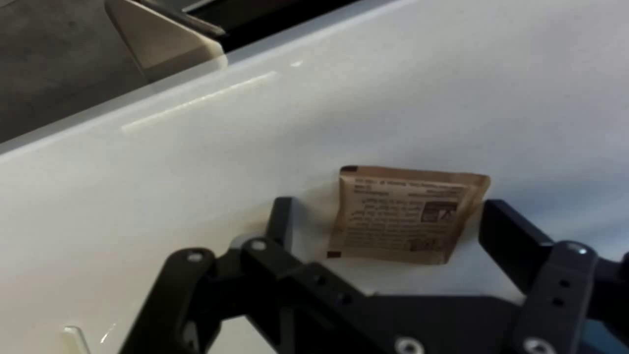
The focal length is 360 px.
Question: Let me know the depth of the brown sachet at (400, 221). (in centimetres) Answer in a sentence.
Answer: The brown sachet at (400, 221) sits 15.3 cm from the camera.

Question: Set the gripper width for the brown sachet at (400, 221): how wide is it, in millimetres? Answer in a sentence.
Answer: The real-world width of the brown sachet at (400, 221) is close to 55 mm.

